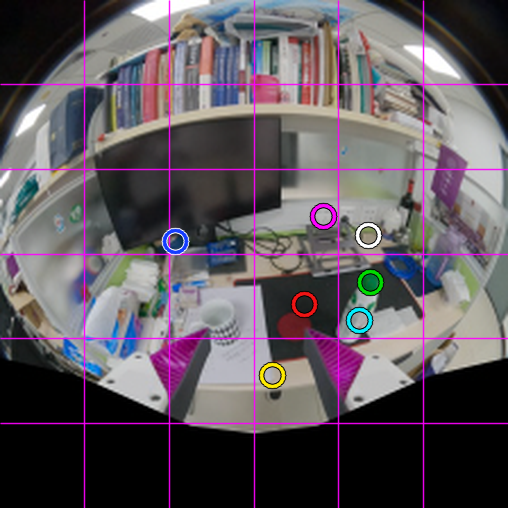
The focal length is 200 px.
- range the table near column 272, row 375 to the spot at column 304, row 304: 0.226 m.
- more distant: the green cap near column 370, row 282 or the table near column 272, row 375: The table.
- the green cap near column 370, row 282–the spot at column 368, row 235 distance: 0.587 m.
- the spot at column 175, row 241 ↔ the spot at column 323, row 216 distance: 0.584 m.
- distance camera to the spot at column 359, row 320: 0.359 m.
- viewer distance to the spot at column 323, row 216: 0.767 m.
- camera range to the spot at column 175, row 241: 0.687 m.
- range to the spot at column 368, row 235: 0.806 m.
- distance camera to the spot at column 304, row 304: 0.540 m.
